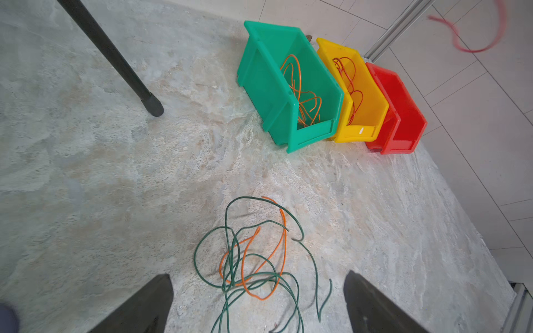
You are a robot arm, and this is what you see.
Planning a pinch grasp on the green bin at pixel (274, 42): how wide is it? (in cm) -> 12.9 cm
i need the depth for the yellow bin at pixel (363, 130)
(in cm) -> 35.3 cm
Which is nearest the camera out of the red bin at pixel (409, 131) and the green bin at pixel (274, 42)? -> the green bin
